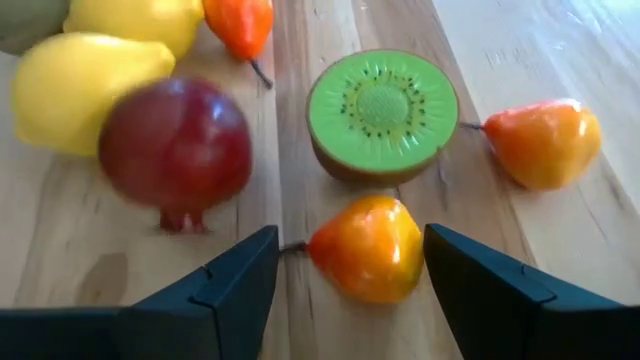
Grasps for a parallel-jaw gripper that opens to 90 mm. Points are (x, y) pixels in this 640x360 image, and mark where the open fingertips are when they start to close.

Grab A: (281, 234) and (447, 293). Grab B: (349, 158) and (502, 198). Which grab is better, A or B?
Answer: A

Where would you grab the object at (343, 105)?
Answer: [[283, 136], [469, 176]]

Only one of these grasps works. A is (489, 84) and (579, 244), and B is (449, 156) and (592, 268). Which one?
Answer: A

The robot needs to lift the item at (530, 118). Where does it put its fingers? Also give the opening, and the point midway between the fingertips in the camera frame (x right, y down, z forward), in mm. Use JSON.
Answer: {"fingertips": [[465, 107], [595, 203]], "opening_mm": 58, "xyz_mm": [77, -11, 125]}

